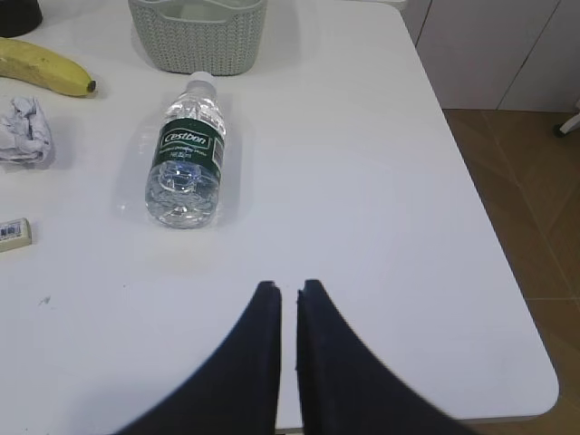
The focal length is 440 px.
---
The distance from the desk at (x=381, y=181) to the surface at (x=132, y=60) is 33.2 cm.
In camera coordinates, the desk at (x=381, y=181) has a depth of 45.6 cm.
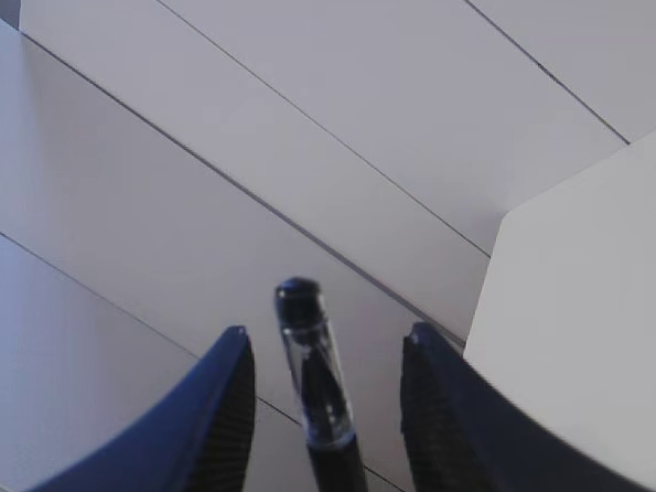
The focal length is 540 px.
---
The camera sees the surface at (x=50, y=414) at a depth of 121.3 cm.
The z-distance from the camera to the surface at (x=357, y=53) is 99.1 cm.
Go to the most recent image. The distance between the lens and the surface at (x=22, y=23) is 134.7 cm.
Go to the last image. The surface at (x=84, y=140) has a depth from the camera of 139.8 cm.
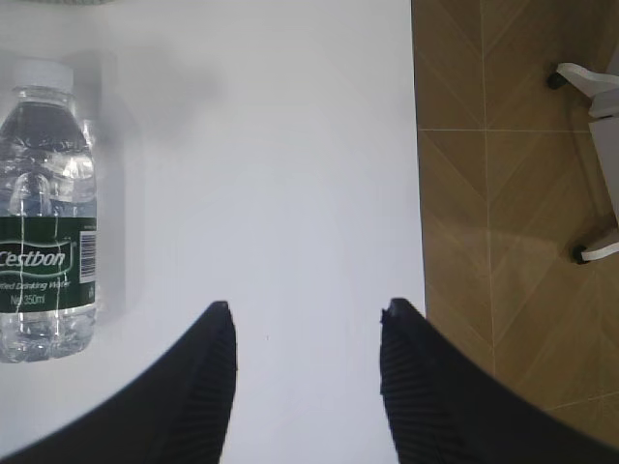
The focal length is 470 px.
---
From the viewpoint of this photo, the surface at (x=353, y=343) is 39.7 cm away.
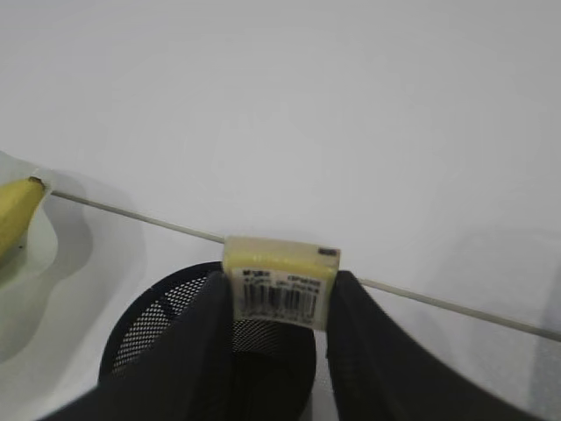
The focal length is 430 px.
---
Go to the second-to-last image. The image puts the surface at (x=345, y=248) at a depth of 39.6 cm.
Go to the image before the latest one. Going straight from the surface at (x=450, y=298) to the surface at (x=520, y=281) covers 24.1 cm.
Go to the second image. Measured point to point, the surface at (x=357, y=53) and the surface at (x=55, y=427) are 101.8 cm apart.
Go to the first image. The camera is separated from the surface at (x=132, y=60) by 54.0 cm.
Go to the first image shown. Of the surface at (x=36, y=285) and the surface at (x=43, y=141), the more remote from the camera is the surface at (x=43, y=141).
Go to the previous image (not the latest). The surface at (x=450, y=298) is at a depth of 127.2 cm.
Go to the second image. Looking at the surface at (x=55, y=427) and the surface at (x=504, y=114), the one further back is the surface at (x=55, y=427).
